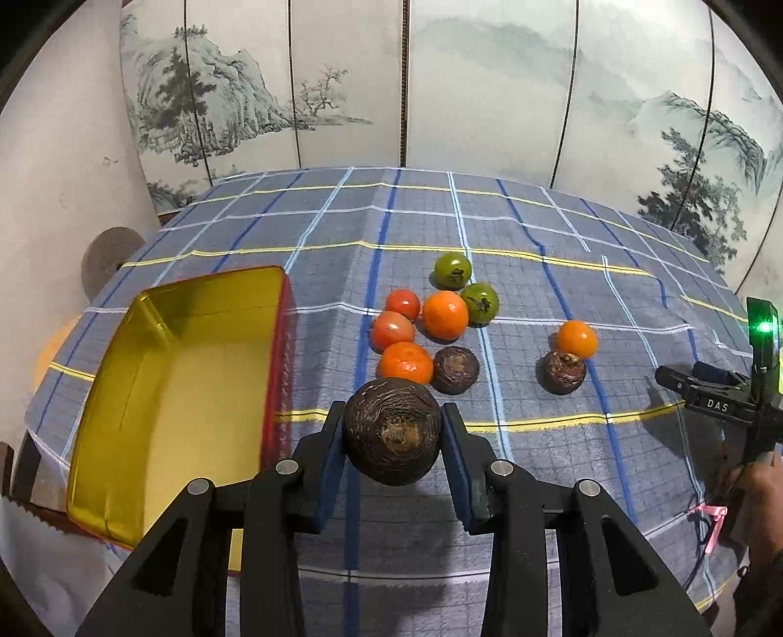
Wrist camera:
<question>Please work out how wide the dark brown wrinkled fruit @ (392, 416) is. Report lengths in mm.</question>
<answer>My estimate is 35 millimetres.</answer>
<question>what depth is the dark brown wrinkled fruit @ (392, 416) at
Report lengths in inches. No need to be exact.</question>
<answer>Estimated at 4 inches.</answer>
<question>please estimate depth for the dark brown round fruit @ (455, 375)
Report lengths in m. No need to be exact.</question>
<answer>Roughly 0.21 metres.</answer>
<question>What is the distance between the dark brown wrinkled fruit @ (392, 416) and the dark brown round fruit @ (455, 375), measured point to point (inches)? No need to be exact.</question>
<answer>Close to 5 inches.</answer>
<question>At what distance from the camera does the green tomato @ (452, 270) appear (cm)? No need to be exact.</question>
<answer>Close to 28 centimetres.</answer>
